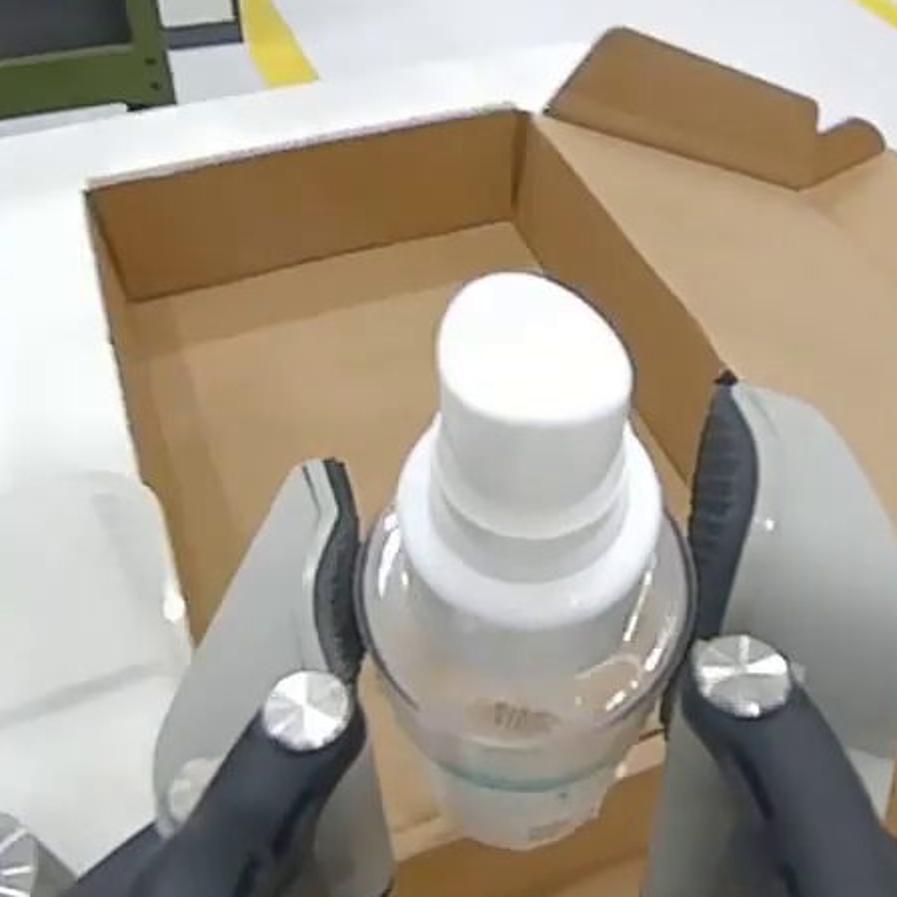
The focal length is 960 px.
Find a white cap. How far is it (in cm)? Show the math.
Pixel: (533, 369)
Edge pixels: (531, 541), (536, 275)
Apparent span = sqrt((536 - 531)^2 + (541 - 275)^2) = 266 px
Real span: about 2.4 cm
Depth = focal length * real span / apparent span = 960 * 2.4 / 266 = 8.7 cm
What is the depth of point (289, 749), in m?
0.09
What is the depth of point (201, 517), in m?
0.39
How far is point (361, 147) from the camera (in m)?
0.45
